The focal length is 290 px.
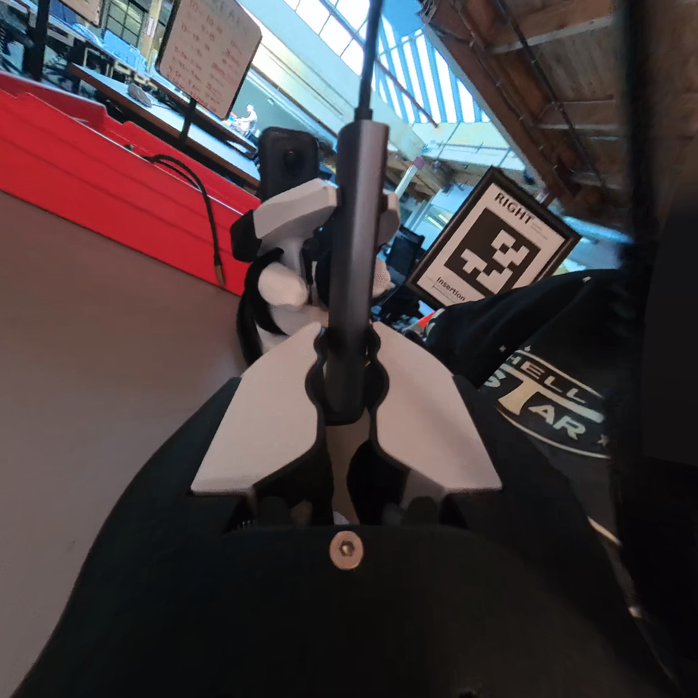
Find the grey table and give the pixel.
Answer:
[94,340]

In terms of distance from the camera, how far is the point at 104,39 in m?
4.225

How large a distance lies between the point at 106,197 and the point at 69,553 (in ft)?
1.125

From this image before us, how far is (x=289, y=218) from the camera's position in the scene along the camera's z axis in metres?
0.117

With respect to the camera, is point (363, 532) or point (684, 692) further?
point (684, 692)

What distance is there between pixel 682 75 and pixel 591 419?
16.717 feet

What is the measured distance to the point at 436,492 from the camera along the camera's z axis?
0.205 ft

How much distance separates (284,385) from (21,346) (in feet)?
0.678

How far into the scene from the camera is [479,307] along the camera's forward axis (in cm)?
39.1

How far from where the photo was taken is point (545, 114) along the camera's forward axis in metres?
3.986

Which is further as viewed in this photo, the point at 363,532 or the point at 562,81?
the point at 562,81

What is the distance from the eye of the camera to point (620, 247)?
4.579 m

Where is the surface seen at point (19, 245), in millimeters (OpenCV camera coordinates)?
(-283, -89, 252)

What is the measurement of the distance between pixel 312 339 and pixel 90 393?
16.5 centimetres

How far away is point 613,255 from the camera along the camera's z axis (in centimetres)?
451.7

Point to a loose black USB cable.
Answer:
(204, 196)

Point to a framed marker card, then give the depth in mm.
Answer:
[494,241], 621 mm

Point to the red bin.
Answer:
(94,158)

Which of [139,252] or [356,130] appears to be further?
[139,252]

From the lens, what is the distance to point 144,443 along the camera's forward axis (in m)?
0.176

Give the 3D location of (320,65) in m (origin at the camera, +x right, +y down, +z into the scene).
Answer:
(-0.476, -4.729, 4.880)
